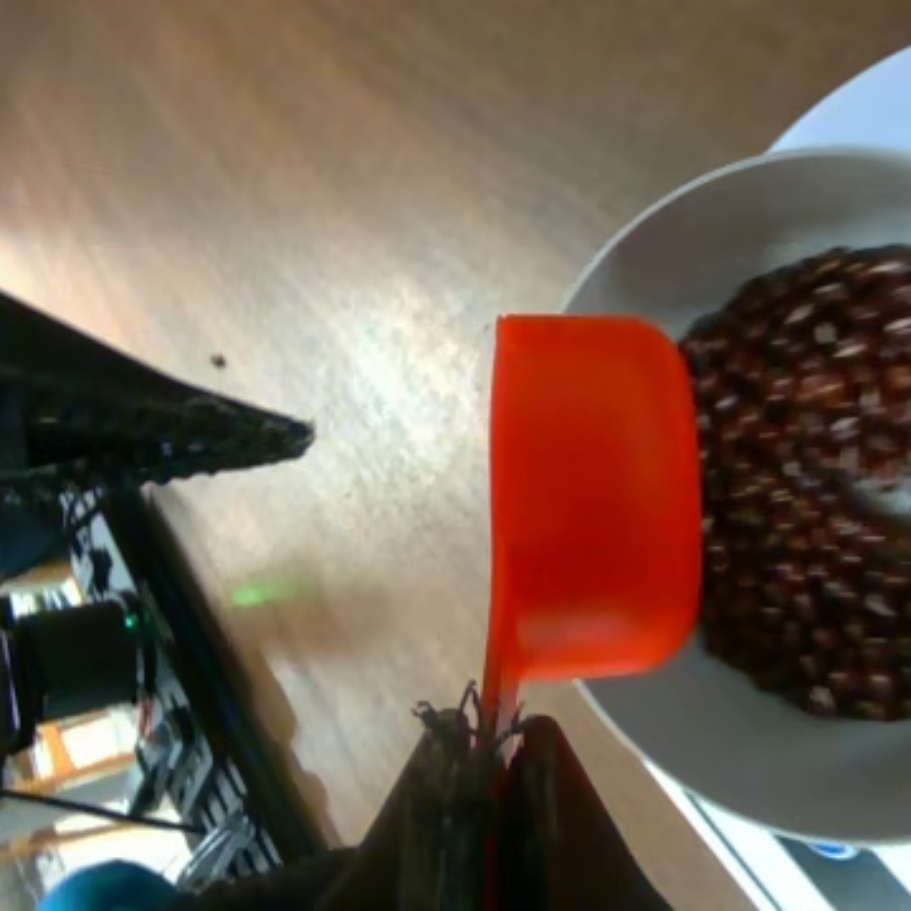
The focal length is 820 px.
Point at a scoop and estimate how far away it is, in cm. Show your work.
Position in the image: (593, 446)
Edges: (493, 521), (698, 527)
Apparent span = √((698 - 493)² + (527 - 521)²) = 205 px
Physical span ≈ 3.3 cm
Depth = focal length × physical span / apparent span = 820 × 3.3 / 205 = 13.2 cm
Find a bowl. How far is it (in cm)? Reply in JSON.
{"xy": [861, 783], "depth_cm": 14.8}
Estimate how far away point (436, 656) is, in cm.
34.4
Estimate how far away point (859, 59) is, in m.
0.212
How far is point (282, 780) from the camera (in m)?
0.438
